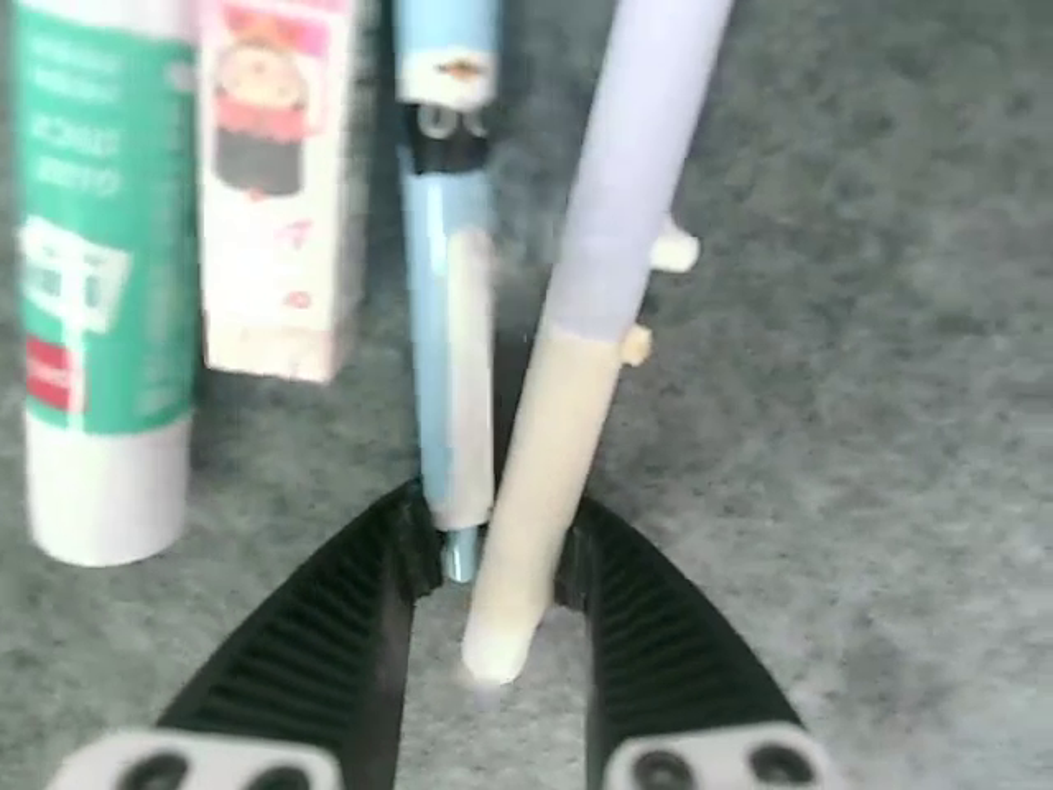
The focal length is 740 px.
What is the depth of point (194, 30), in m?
0.084
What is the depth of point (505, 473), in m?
0.117
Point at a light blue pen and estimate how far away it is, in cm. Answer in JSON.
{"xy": [445, 40], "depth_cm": 8.7}
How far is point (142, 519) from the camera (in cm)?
10.6
